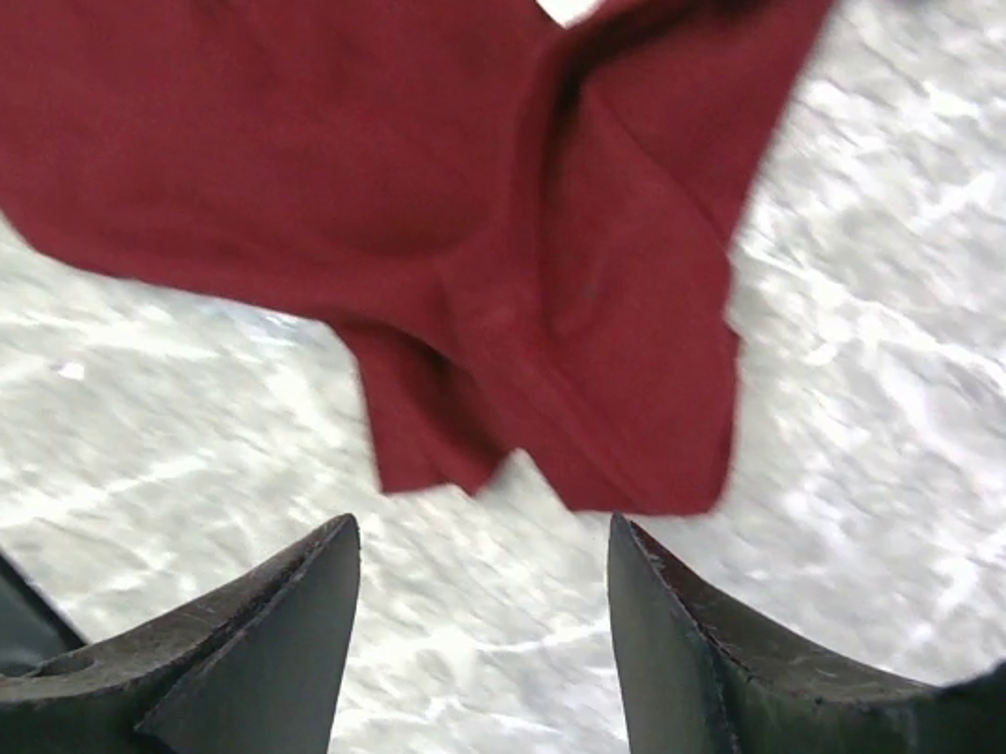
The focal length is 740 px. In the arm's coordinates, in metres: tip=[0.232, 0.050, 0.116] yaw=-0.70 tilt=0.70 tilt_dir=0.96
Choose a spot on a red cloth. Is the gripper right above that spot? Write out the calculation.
Red cloth: at (493, 191)
Going straight down, the gripper lands at: (515, 446)
Gap right in the image ~ -0.006 m
Gap up in the image ~ 0.081 m
Image right, in the arm's axes = (cos(yaw), sin(yaw)) = (cos(-0.70), sin(-0.70)) = (0.765, -0.644)
Image up, in the arm's axes = (-sin(yaw), cos(yaw)) = (0.644, 0.765)
Move = gap right * image right + gap up * image up = -0.006 * (0.765, -0.644) + 0.081 * (0.644, 0.765) = (0.048, 0.066) m
Goal = tip + move = (0.232, 0.050) + (0.048, 0.066) = (0.280, 0.116) m
Length of the move = sqrt(0.048**2 + 0.066**2) = 0.082 m
Lined up (within 0.02 m)? 0.082 >= 0.02, so no
